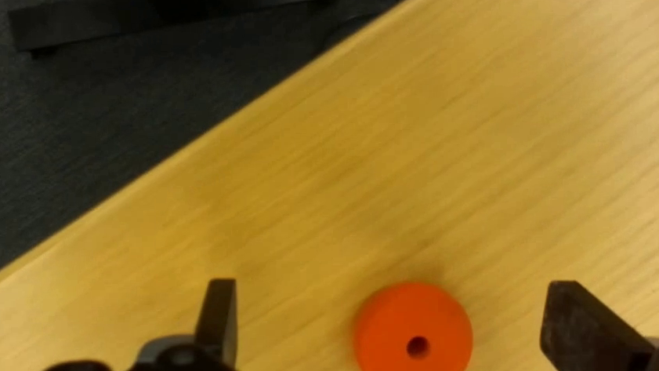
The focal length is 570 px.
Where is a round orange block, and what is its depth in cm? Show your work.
Location: (411, 328)
Edges: (354, 340), (472, 340)
Size in pixels = 472 - 354 = 118 px
Physical size ≈ 3.7 cm
Depth = focal length · physical size / size in pixels = 570 · 3.7 / 118 = 17.9 cm
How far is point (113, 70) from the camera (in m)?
1.156
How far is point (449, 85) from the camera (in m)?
0.172
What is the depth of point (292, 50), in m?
1.159
